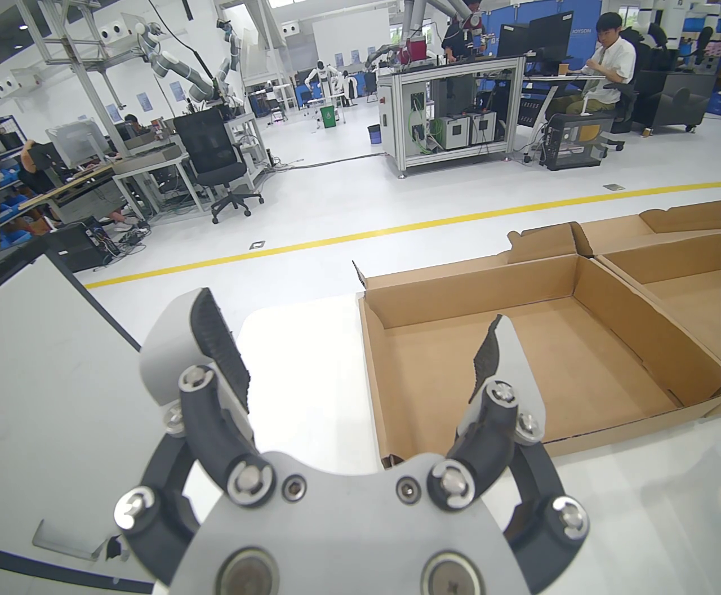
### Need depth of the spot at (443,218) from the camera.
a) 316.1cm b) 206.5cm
b

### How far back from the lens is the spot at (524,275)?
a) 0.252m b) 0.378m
b

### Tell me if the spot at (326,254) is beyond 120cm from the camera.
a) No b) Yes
b

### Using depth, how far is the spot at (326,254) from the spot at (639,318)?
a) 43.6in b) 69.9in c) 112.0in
b

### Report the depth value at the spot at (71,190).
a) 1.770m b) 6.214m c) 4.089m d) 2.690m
d

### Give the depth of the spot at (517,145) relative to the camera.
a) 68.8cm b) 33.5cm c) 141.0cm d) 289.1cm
d

